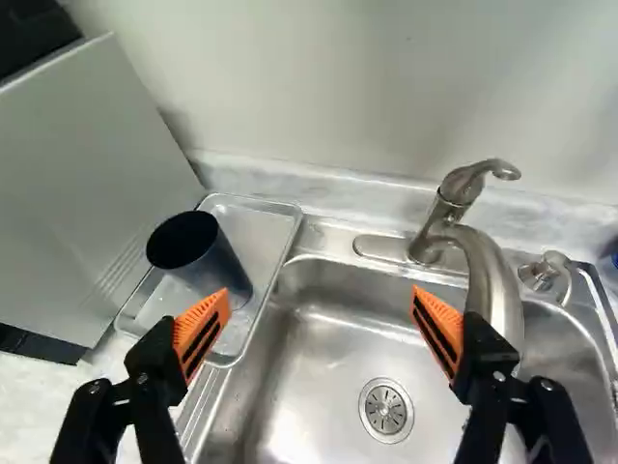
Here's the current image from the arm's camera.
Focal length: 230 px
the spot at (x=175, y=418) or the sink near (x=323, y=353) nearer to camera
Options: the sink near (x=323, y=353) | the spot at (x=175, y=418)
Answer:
the spot at (x=175, y=418)
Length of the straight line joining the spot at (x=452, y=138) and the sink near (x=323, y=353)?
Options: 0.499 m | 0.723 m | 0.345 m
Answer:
0.499 m
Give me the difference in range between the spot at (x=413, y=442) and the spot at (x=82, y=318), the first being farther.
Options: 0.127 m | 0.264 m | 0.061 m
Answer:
0.127 m
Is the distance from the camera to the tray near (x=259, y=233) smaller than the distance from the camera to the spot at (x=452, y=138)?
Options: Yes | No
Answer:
No
